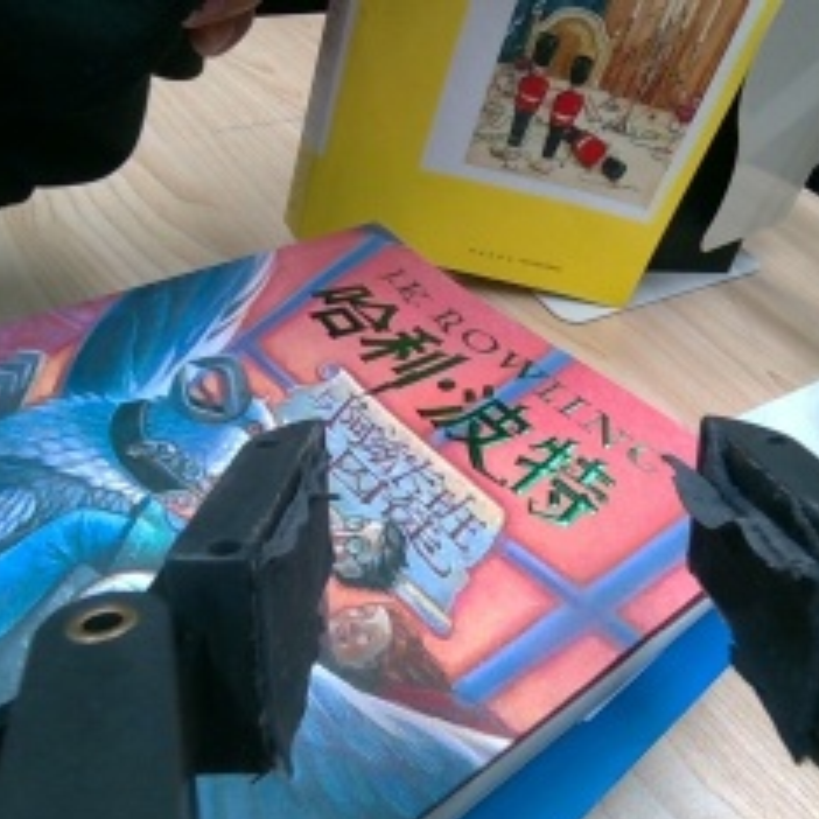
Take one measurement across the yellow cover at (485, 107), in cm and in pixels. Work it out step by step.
Physical size ≈ 15.0 cm
Opposite edges: (320, 72), (703, 155)
Size in the image = √((703 - 320)² + (155 - 72)²) = 392 px
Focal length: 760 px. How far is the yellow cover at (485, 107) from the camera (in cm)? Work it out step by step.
Depth = focal length × physical size / size in the image = 760 × 15.0 / 392 = 29.1 cm
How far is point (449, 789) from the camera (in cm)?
12.4
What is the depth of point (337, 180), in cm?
28.5
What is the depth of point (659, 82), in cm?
27.9
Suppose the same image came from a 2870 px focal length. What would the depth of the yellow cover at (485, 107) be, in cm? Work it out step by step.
Depth = focal length × physical size / size in the image = 2870 × 15.0 / 392 = 109.8 cm
